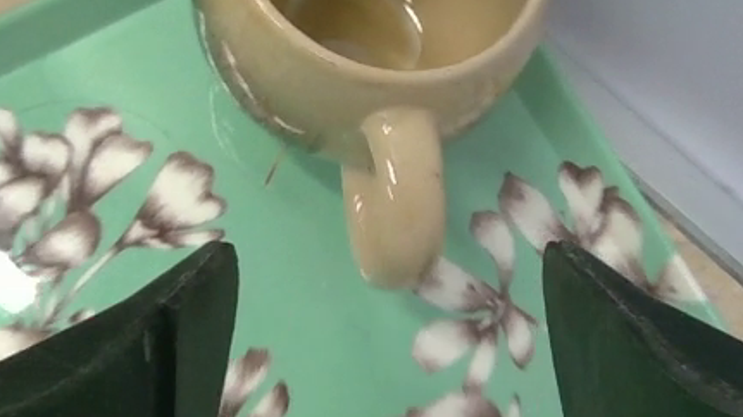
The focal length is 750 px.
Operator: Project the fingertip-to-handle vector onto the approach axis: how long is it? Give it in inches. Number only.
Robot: 1.2
